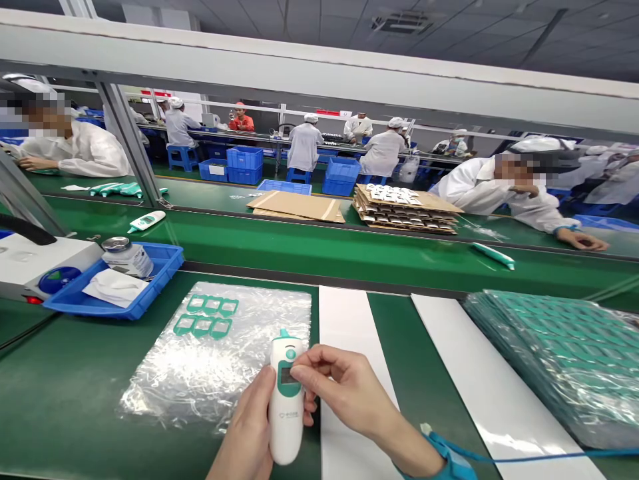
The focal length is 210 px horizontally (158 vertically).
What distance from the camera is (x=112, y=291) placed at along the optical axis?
34.8cm

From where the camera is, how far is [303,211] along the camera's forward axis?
82.7cm

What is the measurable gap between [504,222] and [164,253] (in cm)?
159.1

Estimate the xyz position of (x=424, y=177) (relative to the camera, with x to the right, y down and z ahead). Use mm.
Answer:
(2219, -1813, 4794)

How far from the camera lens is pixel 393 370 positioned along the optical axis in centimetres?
36.3

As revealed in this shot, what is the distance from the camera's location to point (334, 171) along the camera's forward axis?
2754mm

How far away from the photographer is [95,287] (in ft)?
1.106

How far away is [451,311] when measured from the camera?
52.0cm

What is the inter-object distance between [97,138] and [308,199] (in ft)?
3.536

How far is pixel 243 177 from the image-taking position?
9.353ft

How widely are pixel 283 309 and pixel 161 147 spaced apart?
17.017ft

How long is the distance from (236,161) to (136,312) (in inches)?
117.48

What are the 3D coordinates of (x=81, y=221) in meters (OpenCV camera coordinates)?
(-1.467, -0.153, 1.086)

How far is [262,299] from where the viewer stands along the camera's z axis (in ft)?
1.328

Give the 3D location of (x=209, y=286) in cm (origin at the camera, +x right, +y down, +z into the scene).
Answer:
(-22.4, 12.6, 39.6)

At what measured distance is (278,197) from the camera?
3.010 feet
